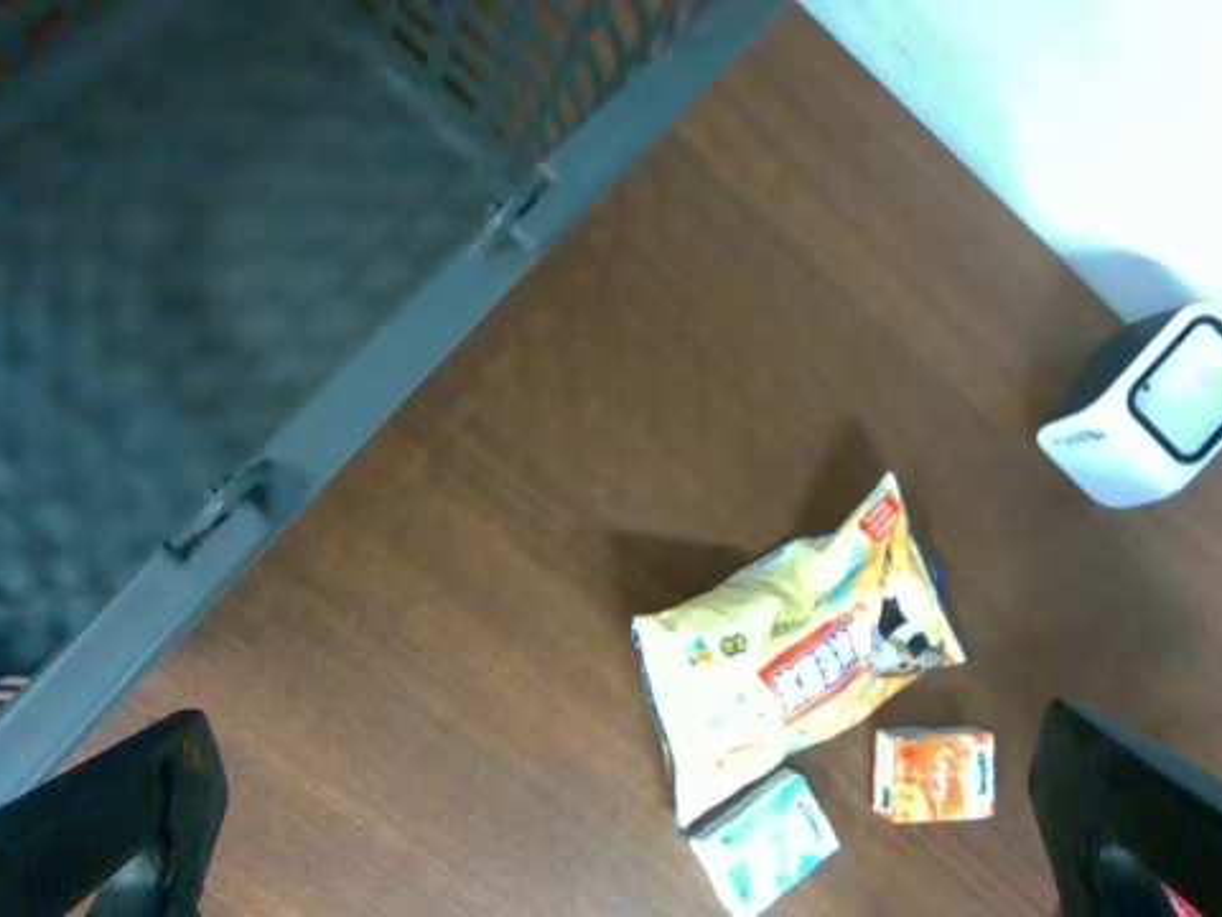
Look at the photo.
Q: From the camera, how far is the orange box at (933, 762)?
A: 52.4 cm
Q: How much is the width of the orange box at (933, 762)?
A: 5.7 cm
